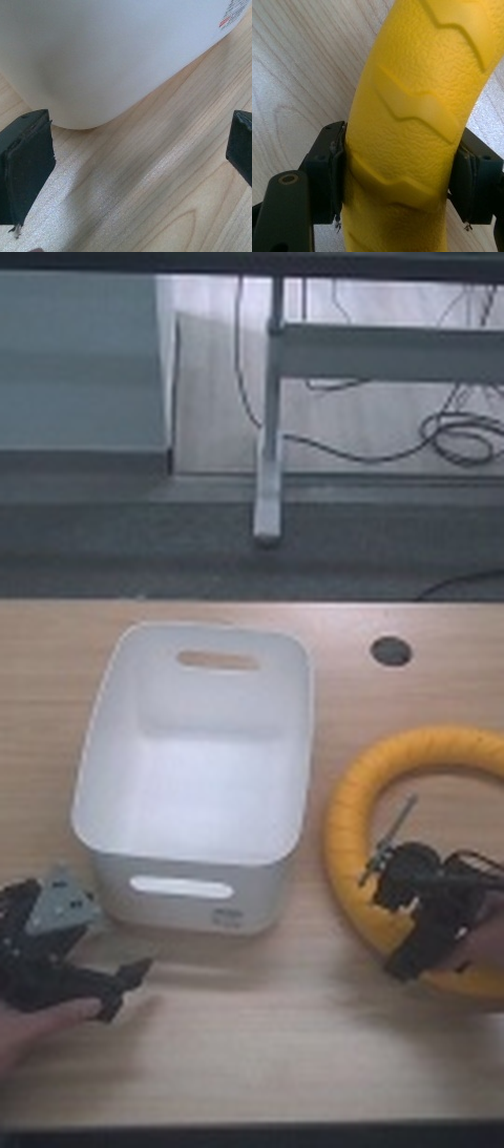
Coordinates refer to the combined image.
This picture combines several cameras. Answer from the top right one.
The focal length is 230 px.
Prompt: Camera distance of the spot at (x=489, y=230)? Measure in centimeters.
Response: 12.1 centimeters

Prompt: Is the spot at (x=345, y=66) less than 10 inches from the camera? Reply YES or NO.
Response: YES

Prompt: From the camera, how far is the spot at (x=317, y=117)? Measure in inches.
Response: 4.3 inches

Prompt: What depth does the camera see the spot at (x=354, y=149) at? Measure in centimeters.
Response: 7.2 centimeters

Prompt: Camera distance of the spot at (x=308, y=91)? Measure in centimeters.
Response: 10.6 centimeters

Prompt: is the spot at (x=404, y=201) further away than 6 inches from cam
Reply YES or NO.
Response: NO

